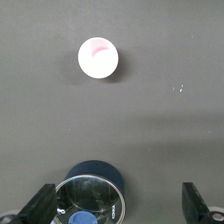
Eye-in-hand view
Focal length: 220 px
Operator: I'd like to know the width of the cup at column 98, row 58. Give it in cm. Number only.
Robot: 7.7
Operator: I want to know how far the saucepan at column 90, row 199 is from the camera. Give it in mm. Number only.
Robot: 504
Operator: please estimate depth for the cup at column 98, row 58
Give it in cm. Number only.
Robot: 48.3
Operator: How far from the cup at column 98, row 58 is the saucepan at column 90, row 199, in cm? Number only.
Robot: 32.7
